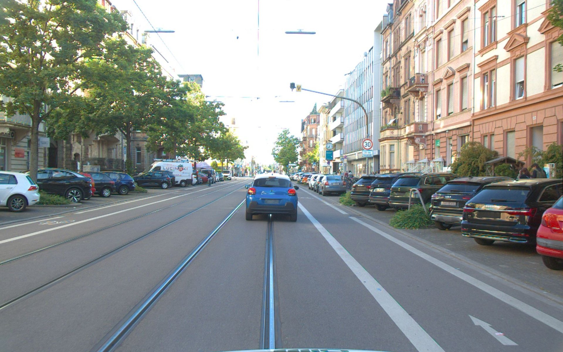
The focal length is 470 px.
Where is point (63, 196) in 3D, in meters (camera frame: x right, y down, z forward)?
(-10.14, 1.03, 21.54)

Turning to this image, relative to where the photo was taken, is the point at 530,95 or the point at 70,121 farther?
the point at 70,121

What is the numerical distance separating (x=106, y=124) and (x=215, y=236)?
27993 mm

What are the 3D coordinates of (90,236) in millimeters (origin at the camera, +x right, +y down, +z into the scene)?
(-4712, 1452, 11404)

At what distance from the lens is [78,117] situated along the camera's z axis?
32755 millimetres

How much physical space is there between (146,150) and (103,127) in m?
27.9

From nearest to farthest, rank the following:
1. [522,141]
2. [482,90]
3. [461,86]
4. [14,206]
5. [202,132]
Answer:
[14,206]
[522,141]
[482,90]
[461,86]
[202,132]

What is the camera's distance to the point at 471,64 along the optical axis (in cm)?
3029

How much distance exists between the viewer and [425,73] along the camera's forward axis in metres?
38.4

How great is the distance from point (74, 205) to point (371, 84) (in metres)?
45.7

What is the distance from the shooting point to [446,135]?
34546 mm

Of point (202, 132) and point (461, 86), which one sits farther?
point (202, 132)

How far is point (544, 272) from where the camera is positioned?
789cm

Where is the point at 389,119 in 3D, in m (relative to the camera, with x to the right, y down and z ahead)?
(11.11, -5.52, 50.87)

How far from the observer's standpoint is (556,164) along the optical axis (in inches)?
738

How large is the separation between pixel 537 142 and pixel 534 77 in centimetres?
309

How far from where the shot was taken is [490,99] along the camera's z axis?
2779 cm

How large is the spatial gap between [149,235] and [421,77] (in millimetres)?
33645

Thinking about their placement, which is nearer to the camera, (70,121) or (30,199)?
(30,199)

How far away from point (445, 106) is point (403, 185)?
63.4 ft

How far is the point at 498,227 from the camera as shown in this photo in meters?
9.71

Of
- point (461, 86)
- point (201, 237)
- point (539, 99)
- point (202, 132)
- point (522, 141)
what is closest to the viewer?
point (201, 237)

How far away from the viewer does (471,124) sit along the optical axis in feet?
98.8
